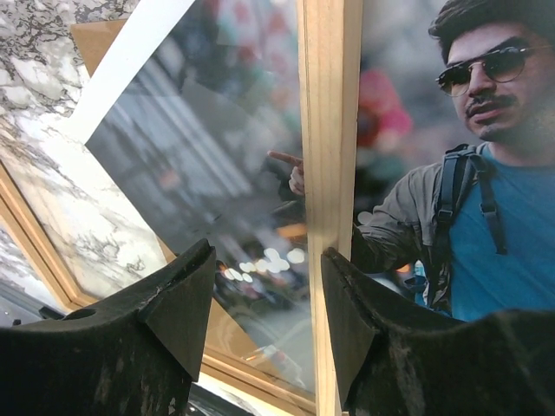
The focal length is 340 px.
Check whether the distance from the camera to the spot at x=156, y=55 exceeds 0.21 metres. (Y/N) N
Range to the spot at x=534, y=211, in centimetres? 12.2 centimetres
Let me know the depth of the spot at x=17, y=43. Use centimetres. 20.0 centimetres
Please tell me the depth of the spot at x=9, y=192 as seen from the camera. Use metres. 0.312 metres
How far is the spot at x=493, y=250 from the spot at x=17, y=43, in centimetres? 27.7 centimetres
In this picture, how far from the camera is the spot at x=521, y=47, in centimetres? 9.7 centimetres
